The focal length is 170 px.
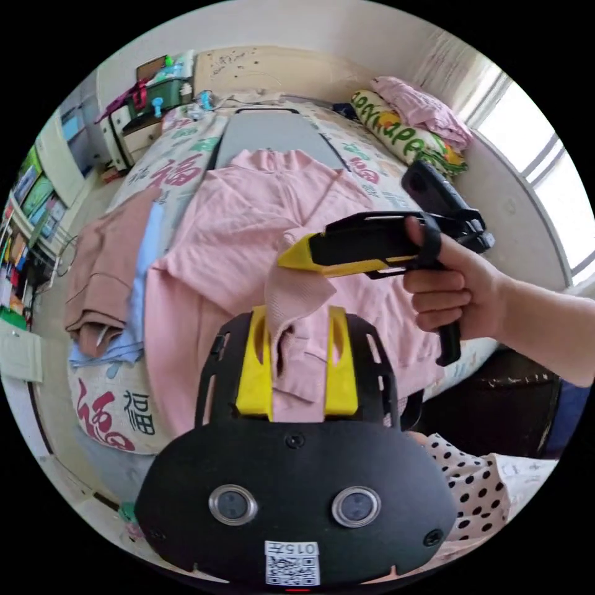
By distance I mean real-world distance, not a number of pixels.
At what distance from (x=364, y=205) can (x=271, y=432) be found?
47.6 centimetres

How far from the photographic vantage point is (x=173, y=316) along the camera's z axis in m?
0.223

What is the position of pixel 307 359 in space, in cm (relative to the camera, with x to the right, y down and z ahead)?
(1.1, 8.3, 25.4)

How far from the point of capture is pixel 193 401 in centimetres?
19.7

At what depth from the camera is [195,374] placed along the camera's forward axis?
0.210 metres

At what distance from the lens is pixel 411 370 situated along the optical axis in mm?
278

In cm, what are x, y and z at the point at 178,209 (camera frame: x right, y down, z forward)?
(-26.7, -20.7, 29.5)

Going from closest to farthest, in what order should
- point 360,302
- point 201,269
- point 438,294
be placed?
1. point 438,294
2. point 201,269
3. point 360,302

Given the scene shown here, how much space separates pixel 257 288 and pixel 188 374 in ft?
0.546

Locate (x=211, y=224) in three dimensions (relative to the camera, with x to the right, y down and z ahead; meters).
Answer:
(-0.161, -0.145, 0.275)

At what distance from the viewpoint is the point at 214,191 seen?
291 mm

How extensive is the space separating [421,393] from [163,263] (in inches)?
21.40

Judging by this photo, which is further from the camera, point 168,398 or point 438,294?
point 168,398

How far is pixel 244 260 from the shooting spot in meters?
0.272

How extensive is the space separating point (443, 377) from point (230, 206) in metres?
0.576

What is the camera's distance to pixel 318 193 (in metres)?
0.359

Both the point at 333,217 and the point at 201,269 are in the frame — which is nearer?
the point at 201,269

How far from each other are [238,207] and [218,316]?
0.215 meters

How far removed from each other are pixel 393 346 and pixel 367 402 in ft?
0.863

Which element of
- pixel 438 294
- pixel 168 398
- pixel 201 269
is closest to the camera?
pixel 438 294

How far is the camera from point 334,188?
0.375m

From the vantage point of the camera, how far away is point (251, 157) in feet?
1.203
